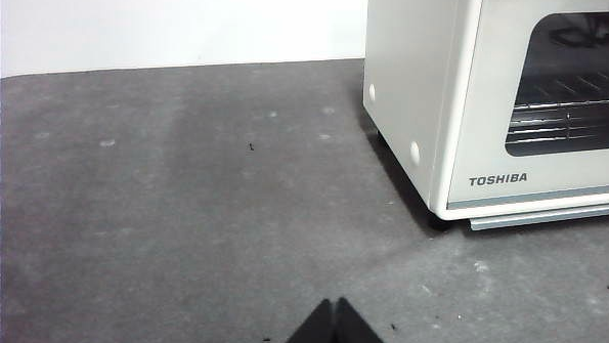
does the cream TOSHIBA toaster oven fall within 30 cm of gripper tips
Write 1 for yes and 0 for no.
1
